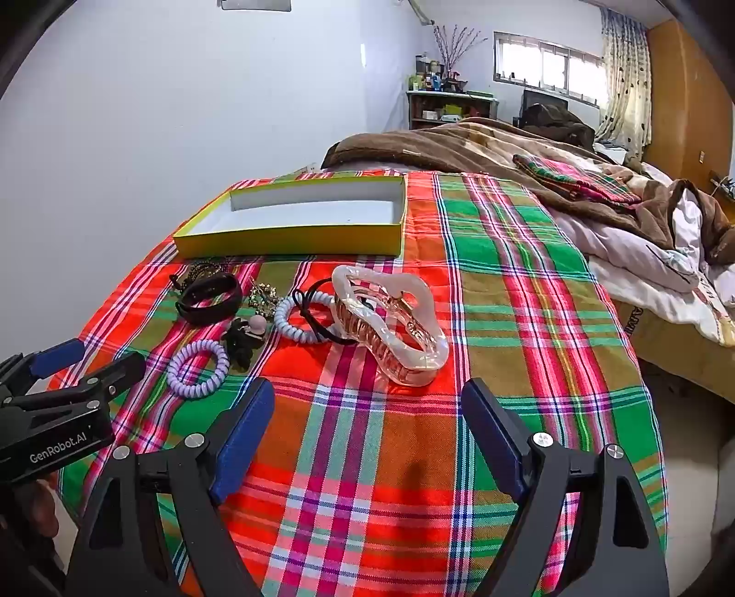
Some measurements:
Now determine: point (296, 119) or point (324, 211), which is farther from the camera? The farther one is point (296, 119).
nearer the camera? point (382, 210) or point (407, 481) Point (407, 481), it seems.
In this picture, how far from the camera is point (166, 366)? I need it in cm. About 18.4cm.
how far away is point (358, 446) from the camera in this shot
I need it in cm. That's 14.0cm.
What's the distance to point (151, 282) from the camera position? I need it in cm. Maybe 27.3cm.
